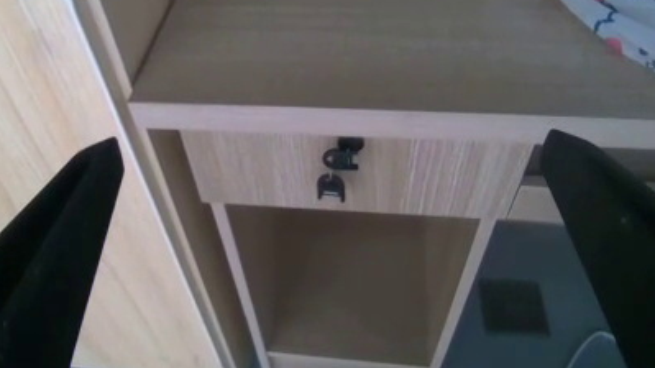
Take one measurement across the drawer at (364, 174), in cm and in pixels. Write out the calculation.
Physical span ≈ 27.1 cm
Endpoints: (193, 168), (519, 181)
Span in pixels = √((519 - 193)² + (181 - 168)²) = 326 px
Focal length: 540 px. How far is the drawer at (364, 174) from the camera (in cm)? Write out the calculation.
Depth = focal length · physical span / span in pixels = 540 · 27.1 / 326 = 44.9 cm
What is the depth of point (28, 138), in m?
0.443
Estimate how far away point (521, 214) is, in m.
0.477
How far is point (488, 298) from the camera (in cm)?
98.0
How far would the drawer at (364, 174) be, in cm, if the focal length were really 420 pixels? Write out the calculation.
Depth = focal length · physical span / span in pixels = 420 · 27.1 / 326 = 34.9 cm
